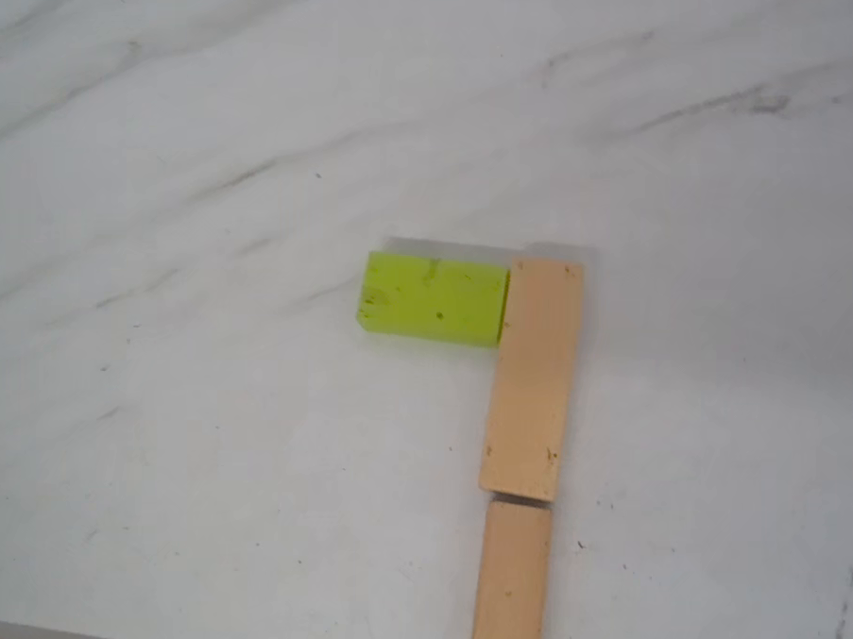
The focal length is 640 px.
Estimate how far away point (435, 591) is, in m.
0.248
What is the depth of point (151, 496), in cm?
28.0
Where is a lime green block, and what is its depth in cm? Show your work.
Pixel: (435, 298)
Edge pixels: (362, 288), (506, 308)
Span in the image = sqrt((506 - 362)^2 + (308 - 288)^2) = 145 px
Physical span ≈ 6.0 cm
Distance = focal length * physical span / span in the image = 640 * 6.0 / 145 = 26.5 cm
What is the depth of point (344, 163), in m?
0.296
